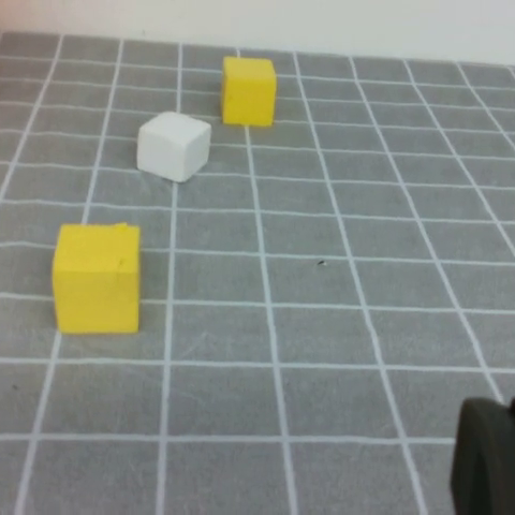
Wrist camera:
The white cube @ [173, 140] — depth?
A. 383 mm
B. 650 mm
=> A
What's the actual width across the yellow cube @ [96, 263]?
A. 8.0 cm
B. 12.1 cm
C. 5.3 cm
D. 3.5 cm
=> D
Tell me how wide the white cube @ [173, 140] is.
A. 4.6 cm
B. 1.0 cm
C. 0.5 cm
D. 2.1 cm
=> A
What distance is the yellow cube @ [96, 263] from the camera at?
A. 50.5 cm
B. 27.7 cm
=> B
